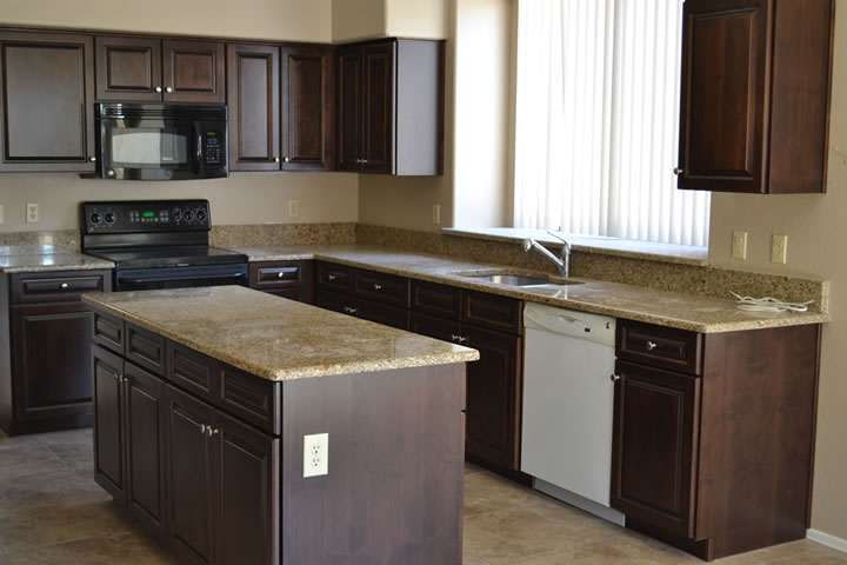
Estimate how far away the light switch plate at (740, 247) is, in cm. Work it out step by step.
Edge pixels: (740, 231), (739, 259)
Real size: about 11.4 cm
Size in the image = sqrt((740 - 739)^2 + (259 - 231)^2) = 28 px
Focal length: about 1040 px
Depth = focal length * real size / size in the image = 1040 * 11.4 / 28 = 423.4 cm
